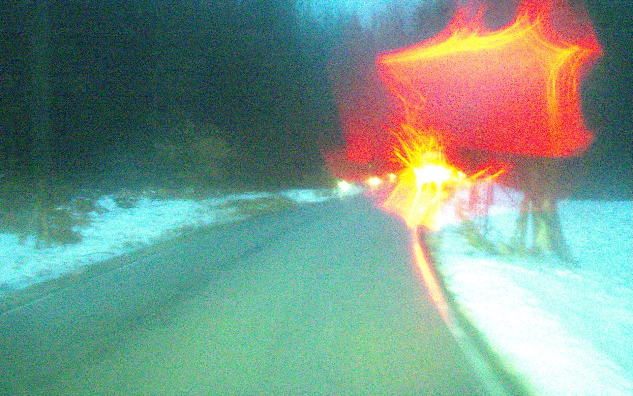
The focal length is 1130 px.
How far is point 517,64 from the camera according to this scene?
25087 mm

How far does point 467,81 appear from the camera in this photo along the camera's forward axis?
25393 mm

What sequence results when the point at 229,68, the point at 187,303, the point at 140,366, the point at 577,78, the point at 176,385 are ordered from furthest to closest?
1. the point at 229,68
2. the point at 577,78
3. the point at 187,303
4. the point at 140,366
5. the point at 176,385

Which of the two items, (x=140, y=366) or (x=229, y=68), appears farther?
(x=229, y=68)

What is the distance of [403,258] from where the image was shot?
796 inches

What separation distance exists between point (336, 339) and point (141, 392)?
9.19ft

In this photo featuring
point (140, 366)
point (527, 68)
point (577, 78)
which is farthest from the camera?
point (527, 68)

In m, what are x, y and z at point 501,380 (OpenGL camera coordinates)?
(1.40, -1.39, -8.48)

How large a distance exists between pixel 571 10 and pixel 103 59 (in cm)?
5545

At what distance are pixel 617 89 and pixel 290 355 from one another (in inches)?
609

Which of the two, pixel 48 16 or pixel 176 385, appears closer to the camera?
pixel 176 385

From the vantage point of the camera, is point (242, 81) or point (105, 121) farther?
point (242, 81)

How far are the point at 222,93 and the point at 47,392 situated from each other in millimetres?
69419

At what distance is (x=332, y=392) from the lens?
798 centimetres

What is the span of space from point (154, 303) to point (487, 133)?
1365 centimetres

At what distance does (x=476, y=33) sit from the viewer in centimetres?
2347

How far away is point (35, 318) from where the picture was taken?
12.8 metres

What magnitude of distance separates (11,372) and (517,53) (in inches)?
724

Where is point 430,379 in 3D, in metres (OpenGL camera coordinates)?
(0.87, -1.38, -8.50)

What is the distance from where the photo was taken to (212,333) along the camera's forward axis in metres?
10.8

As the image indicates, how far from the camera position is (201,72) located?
7701 centimetres

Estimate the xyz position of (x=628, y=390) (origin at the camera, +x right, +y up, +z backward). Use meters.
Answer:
(2.29, -1.42, -8.24)

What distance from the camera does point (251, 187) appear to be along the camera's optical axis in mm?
57799
